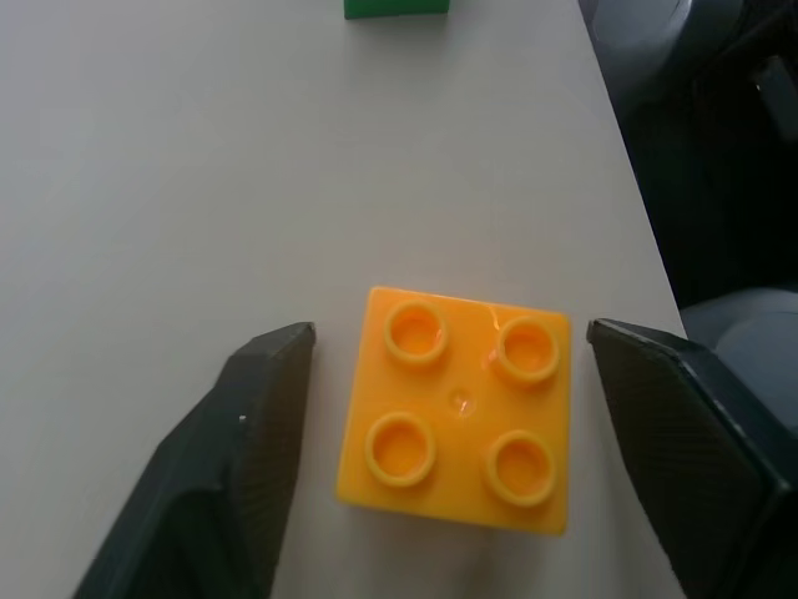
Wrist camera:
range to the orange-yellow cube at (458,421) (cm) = 7.8
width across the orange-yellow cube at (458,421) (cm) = 3.5
